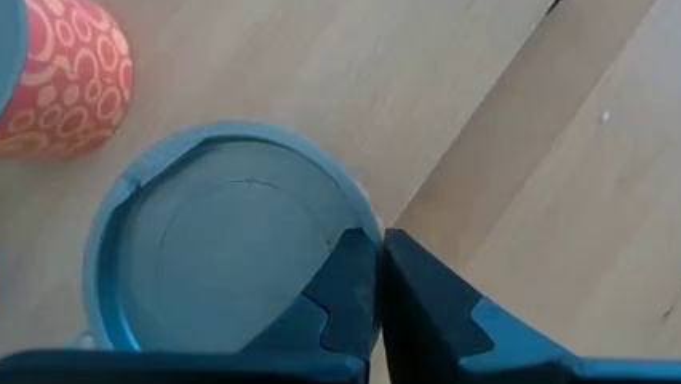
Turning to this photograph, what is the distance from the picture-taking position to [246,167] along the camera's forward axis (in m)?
0.113

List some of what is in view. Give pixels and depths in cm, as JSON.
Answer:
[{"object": "grey-topped can", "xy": [227, 258], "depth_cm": 11.4}]

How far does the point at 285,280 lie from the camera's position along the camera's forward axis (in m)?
0.112

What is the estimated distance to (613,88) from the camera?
0.209 meters

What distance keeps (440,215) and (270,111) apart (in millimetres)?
86

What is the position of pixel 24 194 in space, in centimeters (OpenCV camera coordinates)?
(-11.7, 0.1, 18.8)

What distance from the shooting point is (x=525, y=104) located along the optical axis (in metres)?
0.213

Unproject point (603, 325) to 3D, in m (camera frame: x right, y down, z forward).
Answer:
(0.106, 0.054, 0.214)

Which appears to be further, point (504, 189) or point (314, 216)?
point (504, 189)

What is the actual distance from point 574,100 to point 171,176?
0.549 feet

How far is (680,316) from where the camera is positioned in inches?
8.31

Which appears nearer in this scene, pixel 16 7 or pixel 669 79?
pixel 16 7

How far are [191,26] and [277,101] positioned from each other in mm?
41

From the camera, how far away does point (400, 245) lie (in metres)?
0.097

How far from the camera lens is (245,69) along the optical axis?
0.582 ft

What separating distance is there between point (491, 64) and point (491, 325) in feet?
0.407

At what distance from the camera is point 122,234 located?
0.116 metres

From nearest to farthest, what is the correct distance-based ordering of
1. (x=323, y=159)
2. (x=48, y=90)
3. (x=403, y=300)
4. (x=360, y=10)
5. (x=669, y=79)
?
1. (x=403, y=300)
2. (x=323, y=159)
3. (x=48, y=90)
4. (x=360, y=10)
5. (x=669, y=79)
